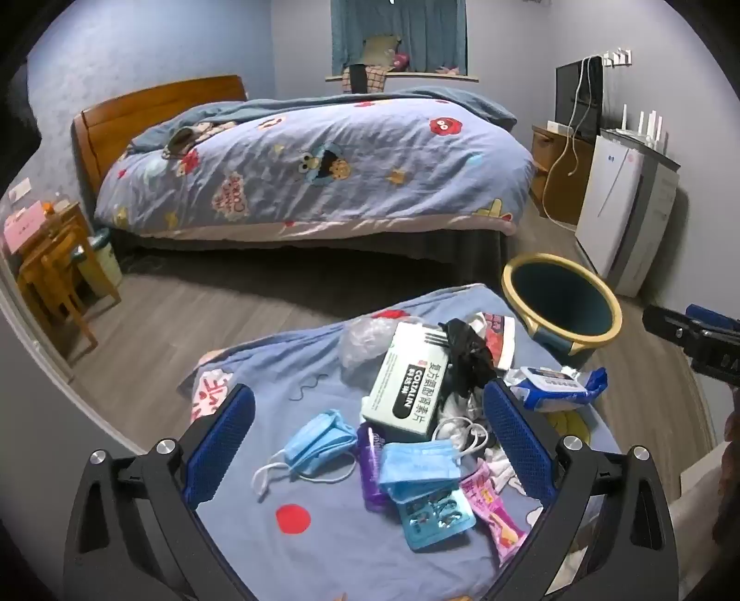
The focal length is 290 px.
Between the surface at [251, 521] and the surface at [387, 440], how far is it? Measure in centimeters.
17.7 cm or so.
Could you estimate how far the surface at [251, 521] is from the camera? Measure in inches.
8.4 in or so.
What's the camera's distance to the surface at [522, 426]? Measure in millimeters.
77 mm.
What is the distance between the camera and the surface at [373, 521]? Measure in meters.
The depth is 0.226 m.
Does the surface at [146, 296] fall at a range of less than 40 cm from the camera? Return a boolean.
false
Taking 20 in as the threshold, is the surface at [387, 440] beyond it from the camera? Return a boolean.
false
